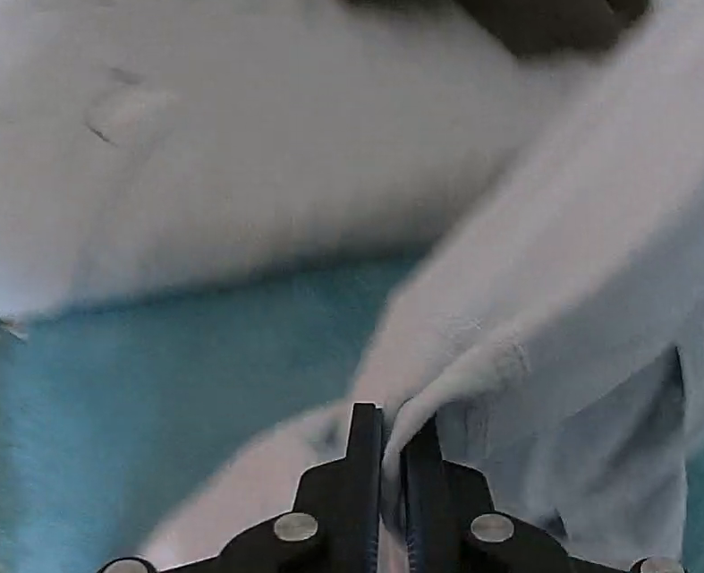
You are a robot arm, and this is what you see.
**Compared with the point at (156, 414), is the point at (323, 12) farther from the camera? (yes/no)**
yes

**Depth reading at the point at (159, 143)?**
33.2 cm

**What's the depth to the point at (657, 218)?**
11.2 cm

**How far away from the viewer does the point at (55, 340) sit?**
32.4 cm

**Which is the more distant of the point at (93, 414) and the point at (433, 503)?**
the point at (93, 414)

